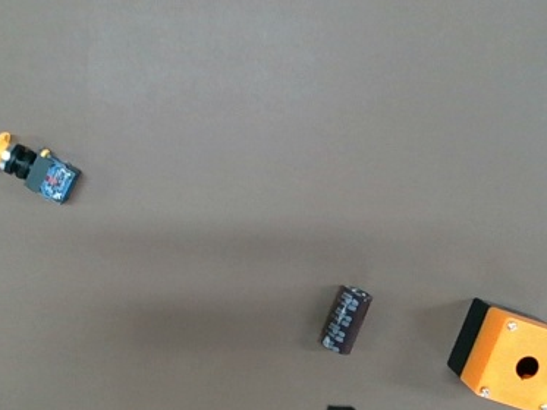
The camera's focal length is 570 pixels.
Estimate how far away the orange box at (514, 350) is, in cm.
51.4
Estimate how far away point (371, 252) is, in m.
0.553
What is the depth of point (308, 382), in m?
0.573
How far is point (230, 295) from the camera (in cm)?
56.0
